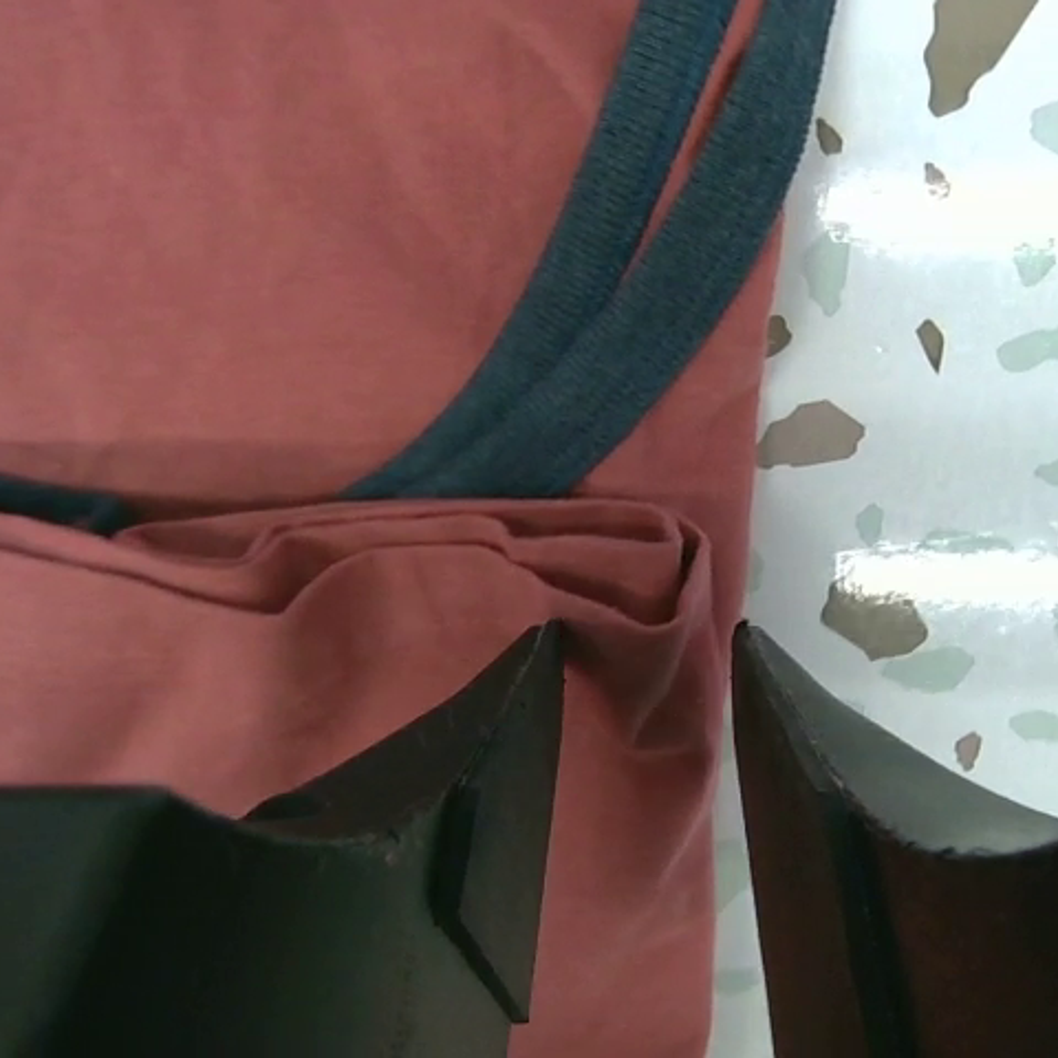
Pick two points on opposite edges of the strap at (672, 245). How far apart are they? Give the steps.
True span ~ 9.2 cm
Endpoints: (459, 497), (819, 74)
Span in the image = sqrt((819 - 459)**2 + (497 - 74)**2) = 555 px
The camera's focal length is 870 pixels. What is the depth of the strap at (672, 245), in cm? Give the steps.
Depth = focal length * true span / span in the image = 870 * 9.2 / 555 = 14.4 cm
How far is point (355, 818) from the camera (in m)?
0.068
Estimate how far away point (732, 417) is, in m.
0.151
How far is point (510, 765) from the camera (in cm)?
9.7
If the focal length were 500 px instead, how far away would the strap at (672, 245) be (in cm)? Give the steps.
Depth = focal length * true span / span in the image = 500 * 9.2 / 555 = 8.3 cm
